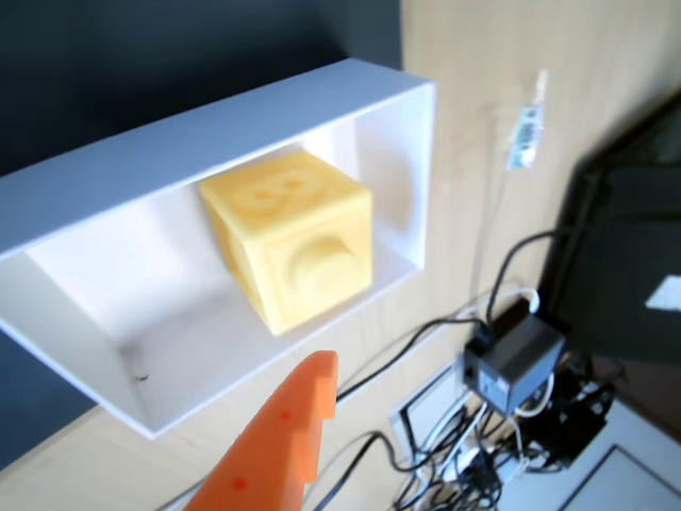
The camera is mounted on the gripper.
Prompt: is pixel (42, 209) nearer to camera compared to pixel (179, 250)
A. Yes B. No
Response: A

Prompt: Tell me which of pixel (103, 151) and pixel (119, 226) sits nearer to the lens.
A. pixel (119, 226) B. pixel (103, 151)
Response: B

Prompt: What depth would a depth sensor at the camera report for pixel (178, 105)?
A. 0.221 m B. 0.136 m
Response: B

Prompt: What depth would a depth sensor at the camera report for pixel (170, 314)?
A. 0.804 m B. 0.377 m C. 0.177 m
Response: C

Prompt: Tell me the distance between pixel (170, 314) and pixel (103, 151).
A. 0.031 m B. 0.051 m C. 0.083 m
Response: C

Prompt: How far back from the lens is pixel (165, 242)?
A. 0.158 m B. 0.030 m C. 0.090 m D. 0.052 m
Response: A

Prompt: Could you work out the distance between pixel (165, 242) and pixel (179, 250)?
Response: 0.007 m

